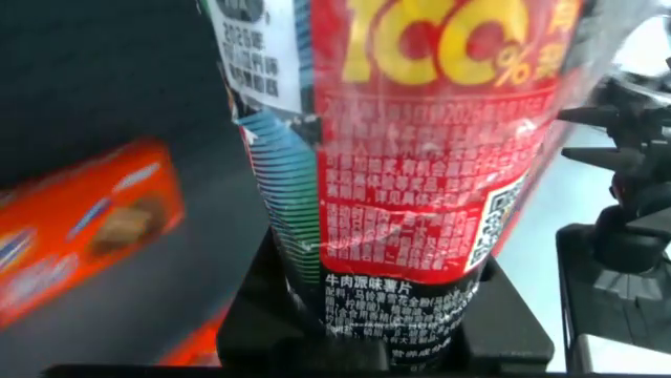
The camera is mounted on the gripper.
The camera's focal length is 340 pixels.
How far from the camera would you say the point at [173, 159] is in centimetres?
about 34.1 centimeters

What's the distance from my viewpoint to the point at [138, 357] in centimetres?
about 27.9 centimeters

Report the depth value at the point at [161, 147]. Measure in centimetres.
about 31.7 centimeters

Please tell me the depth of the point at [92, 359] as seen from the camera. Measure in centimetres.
about 27.2 centimeters

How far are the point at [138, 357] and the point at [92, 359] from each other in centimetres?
about 3.4 centimeters

